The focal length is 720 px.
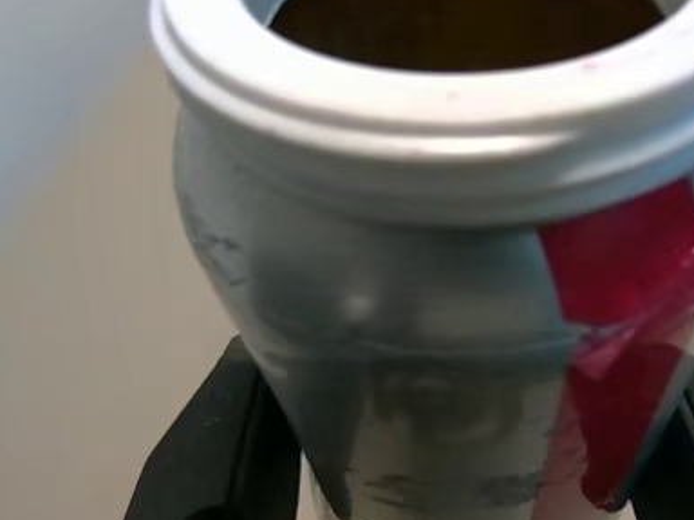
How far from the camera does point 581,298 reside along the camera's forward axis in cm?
6.1

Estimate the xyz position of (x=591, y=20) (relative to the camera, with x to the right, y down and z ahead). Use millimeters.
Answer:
(28, -28, 82)

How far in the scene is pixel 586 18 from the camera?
3.25 inches

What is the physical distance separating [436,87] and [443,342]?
22 mm

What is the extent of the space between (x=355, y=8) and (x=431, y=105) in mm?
40

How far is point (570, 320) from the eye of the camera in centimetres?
6.2

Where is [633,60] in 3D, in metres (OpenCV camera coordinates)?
(0.022, -0.015, 0.053)

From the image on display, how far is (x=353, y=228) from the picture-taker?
0.06 metres

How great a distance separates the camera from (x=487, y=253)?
0.06 meters

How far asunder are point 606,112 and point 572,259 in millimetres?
13

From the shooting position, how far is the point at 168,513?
8.3cm

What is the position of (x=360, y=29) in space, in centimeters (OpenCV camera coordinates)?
(0.2, -2.8, 8.9)

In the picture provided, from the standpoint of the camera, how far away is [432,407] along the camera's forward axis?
2.74 inches

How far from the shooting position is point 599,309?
0.06 metres

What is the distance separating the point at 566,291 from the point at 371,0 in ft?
0.15

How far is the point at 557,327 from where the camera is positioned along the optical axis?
62mm
